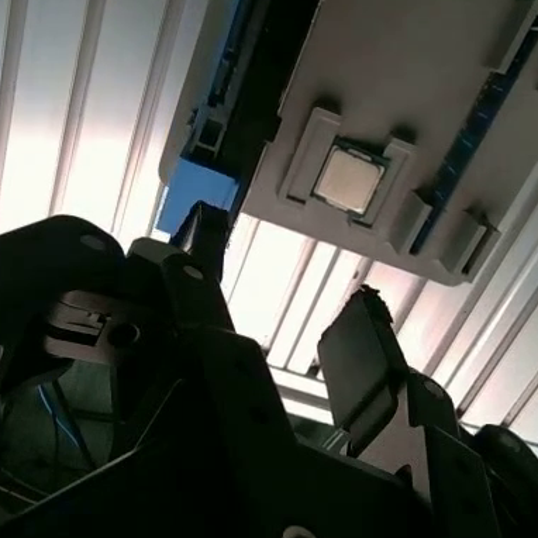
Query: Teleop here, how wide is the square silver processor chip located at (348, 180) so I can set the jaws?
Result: From the image, the width of the square silver processor chip located at (348, 180) is estimated at 0.033 m.
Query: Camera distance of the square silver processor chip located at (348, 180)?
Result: The square silver processor chip located at (348, 180) is at a depth of 0.324 m.
